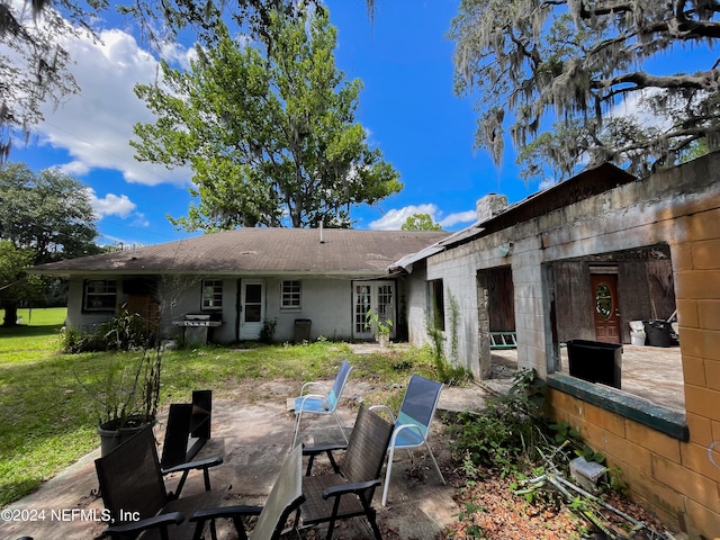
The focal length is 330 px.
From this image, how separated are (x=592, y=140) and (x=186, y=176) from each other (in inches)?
875

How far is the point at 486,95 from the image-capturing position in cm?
1109

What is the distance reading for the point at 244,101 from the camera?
20984 millimetres

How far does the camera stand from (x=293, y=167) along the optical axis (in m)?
22.8

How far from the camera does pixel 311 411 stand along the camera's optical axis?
4.17 metres

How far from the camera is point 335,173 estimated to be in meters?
22.9

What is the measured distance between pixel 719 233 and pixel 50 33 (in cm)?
916

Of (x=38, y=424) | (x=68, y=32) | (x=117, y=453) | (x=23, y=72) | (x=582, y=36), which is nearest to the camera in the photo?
(x=117, y=453)

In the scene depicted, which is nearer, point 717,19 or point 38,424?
point 38,424

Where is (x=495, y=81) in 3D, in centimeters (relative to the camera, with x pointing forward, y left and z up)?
(1047, -434, 603)

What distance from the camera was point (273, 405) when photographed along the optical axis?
543 centimetres

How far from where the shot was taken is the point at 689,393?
89.7 inches

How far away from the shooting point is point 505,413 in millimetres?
4004

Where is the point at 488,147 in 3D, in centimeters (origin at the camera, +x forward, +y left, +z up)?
(1080, -425, 403)

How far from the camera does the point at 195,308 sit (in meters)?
11.5

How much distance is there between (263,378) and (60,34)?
7259 mm

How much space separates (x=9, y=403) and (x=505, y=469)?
25.6 ft

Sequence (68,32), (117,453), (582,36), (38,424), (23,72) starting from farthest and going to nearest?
(582,36) > (23,72) > (68,32) > (38,424) > (117,453)

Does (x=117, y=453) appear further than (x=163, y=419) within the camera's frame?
No

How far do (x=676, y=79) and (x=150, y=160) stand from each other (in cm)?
2532

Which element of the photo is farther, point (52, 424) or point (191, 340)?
point (191, 340)

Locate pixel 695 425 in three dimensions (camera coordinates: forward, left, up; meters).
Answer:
(2.22, -2.28, -1.06)

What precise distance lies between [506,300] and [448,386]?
18.5ft
